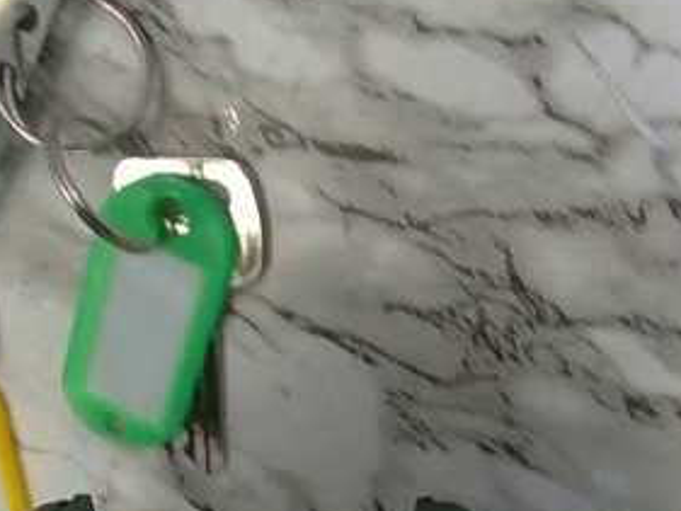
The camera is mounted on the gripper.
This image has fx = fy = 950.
Is the width of the green-tagged key too great for fingers that open to 40 mm? Reply YES or NO.
Answer: NO.
For the green-tagged key to end up horizontally centred in the image, which way sideways does it need to move?
Answer: Right.
